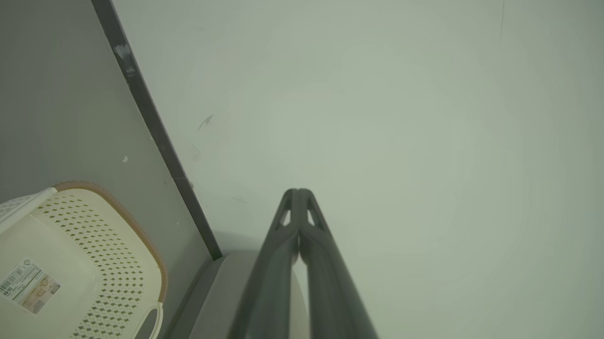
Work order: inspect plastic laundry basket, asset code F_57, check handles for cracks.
1. What's the depth to the basket at column 117, row 244? Use centimeters. Roughly is fine. Reply in plain English.
Seen from the camera, the basket at column 117, row 244 lies at a depth of 42 centimetres.
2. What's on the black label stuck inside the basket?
The label is mostly white, not black.
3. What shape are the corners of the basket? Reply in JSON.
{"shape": "rounded"}
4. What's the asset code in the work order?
The asset code is F_57.
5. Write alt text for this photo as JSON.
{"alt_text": "A gripper points toward a pale, scuffed surface, with a cream perforated basket at the lower left."}
6. Tell me the distance between the camera and point column 401, row 169. Use centimeters. Roughly is fine. Reply in plain English.
The depth of point column 401, row 169 is 58 centimetres.
7. How much more distant than point column 125, row 266 is point column 163, row 228? Use centimeters. Roughly is fine. Reply in plain English.
The extra depth of point column 163, row 228 over point column 125, row 266 is 21 centimetres.
